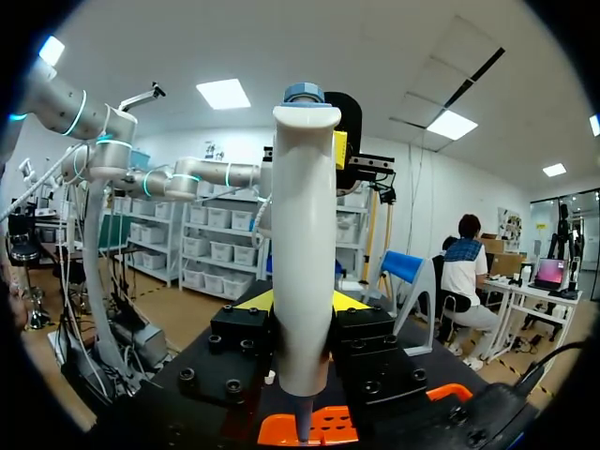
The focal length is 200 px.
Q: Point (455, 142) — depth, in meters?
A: 2.297 m.
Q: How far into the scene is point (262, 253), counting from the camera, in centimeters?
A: 226.1 cm.
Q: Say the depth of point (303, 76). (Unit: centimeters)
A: 171.3 cm.
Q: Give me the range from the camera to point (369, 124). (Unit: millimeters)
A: 2484 mm.
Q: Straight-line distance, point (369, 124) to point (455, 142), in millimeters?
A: 1487 mm.
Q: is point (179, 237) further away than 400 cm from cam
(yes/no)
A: No.
